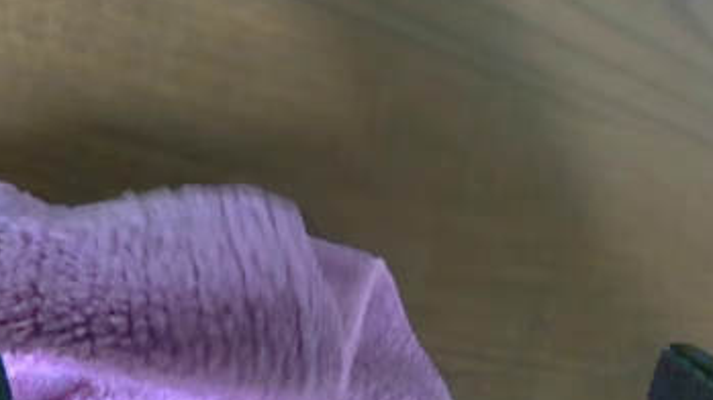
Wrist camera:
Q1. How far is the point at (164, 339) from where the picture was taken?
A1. about 160 mm

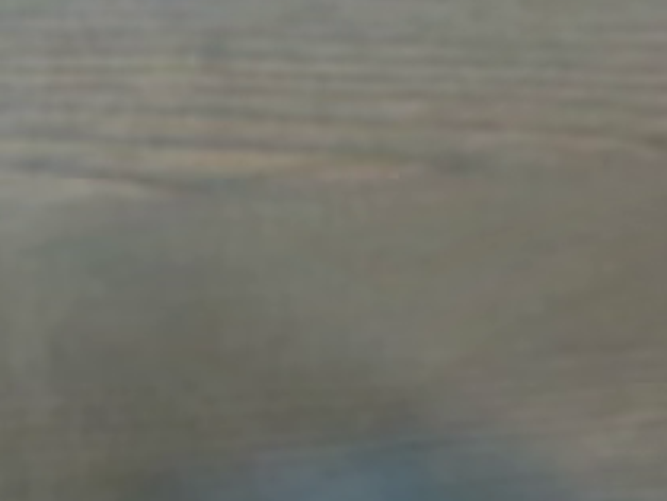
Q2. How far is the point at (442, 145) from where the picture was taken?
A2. about 350 mm

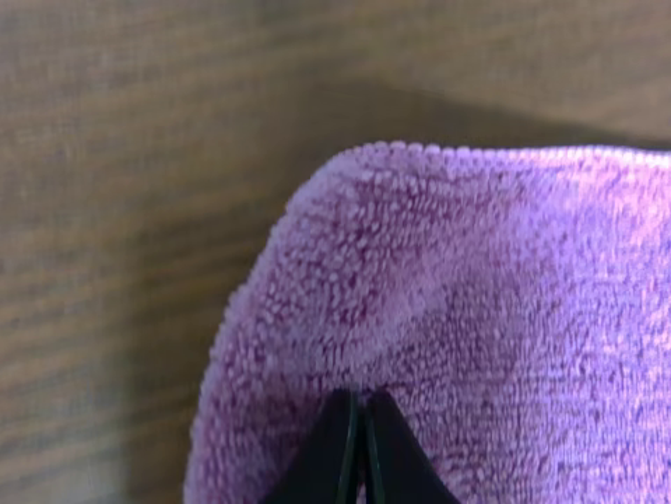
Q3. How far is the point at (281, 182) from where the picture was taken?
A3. about 100 mm

